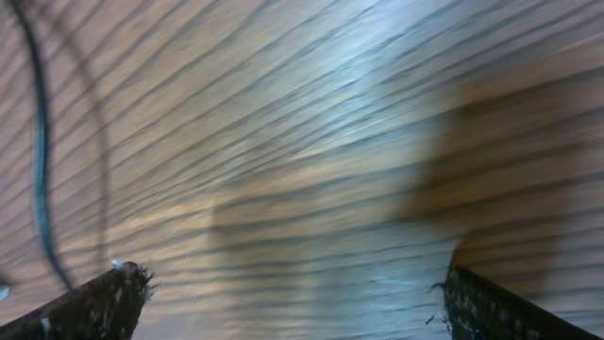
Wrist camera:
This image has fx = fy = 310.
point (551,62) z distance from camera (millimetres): 75
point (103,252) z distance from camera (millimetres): 159
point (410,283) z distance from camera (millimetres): 103
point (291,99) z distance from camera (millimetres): 102
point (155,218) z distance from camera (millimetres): 138
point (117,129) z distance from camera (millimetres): 133
